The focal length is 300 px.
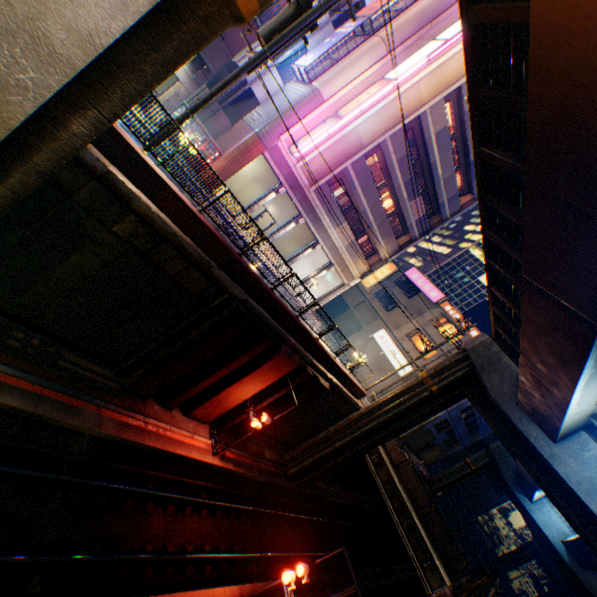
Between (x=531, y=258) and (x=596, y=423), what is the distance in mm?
9823

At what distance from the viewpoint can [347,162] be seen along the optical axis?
20.7 metres

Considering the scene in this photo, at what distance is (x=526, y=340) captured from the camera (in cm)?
1020

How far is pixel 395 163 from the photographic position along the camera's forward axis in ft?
72.1

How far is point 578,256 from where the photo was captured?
599 centimetres

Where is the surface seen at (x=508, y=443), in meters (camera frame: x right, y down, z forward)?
(10.97, 7.57, 15.57)

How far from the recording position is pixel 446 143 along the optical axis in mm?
22188

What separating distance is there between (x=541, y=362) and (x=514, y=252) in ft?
12.7

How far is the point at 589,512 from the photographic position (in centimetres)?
1245

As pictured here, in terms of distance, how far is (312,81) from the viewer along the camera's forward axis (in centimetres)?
1858

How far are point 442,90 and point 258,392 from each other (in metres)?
22.5

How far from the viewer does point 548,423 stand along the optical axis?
42.5ft

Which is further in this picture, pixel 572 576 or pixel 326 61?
pixel 572 576

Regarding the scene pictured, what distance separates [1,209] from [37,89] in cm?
270

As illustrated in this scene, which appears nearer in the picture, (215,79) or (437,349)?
(215,79)

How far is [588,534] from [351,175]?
22.5m

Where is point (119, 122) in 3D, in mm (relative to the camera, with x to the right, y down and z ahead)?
(-7396, -7280, 12359)

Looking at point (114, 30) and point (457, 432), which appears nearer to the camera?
point (114, 30)

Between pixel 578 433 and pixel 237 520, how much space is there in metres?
16.7

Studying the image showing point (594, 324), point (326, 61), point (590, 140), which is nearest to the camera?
point (590, 140)

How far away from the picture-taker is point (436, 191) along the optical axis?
24.7 m

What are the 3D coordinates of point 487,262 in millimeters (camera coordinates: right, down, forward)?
(8029, -1526, 12688)

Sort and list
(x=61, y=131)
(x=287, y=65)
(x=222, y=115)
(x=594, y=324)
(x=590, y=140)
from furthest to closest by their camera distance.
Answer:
1. (x=287, y=65)
2. (x=222, y=115)
3. (x=594, y=324)
4. (x=61, y=131)
5. (x=590, y=140)
